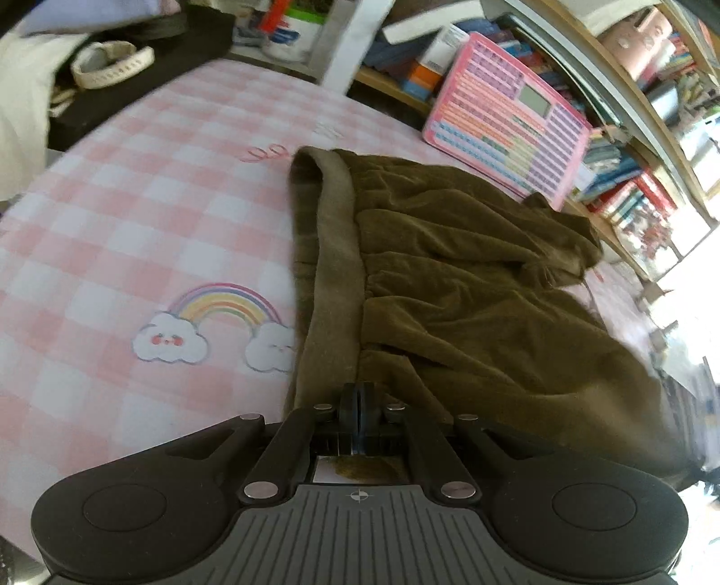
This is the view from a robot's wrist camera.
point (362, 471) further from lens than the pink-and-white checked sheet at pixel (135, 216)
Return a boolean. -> false
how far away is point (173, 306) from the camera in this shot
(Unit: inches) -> Looks like 6.7 inches.
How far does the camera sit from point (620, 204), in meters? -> Roughly 0.648 meters from the viewpoint.
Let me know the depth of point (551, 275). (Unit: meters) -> 0.333 meters from the camera.
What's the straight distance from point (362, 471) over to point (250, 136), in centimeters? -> About 30.5 centimeters, straight-line.
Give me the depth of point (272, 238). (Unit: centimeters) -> Its depth is about 22.8 centimeters.
